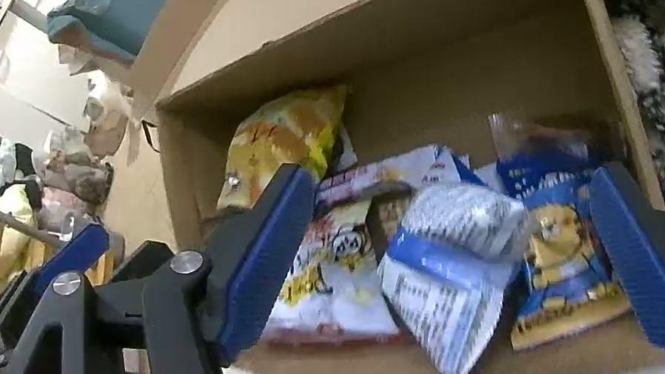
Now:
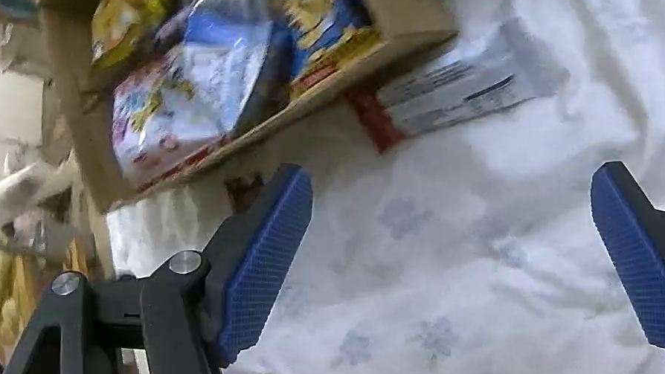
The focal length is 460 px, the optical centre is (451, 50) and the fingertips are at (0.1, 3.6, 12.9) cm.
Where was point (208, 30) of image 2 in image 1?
[426, 252]
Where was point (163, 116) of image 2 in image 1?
[322, 294]
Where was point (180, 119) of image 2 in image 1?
[341, 297]
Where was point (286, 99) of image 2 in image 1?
[510, 337]
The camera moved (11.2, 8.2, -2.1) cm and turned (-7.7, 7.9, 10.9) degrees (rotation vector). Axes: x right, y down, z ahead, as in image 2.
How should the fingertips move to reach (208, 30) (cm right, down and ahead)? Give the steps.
In image 1: (426, 252)
Lens distortion: too large to triangulate
Estimated depth ≈ 22.6 cm
Right of the camera ≈ -13.2 cm
Down from the camera ≈ -1.1 cm
From the fingertips = (right, down, depth) − fingertips = (-13.2, -1.1, 22.6) − (0.1, 3.6, 12.9) = (-13.3, -4.7, 9.7) cm
If I closed now, would that point be between the fingertips? no
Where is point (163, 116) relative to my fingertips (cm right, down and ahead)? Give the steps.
In image 1: (322, 294)
Lens distortion: too large to triangulate
Estimated depth ≈ 26.4 cm
Right of the camera ≈ -19.4 cm
Down from the camera ≈ 4.5 cm
From the fingertips = (right, down, depth) − fingertips = (-19.4, 4.5, 26.4) − (0.1, 3.6, 12.9) = (-19.5, 0.9, 13.5) cm
If I closed now, would that point be between the fingertips? no
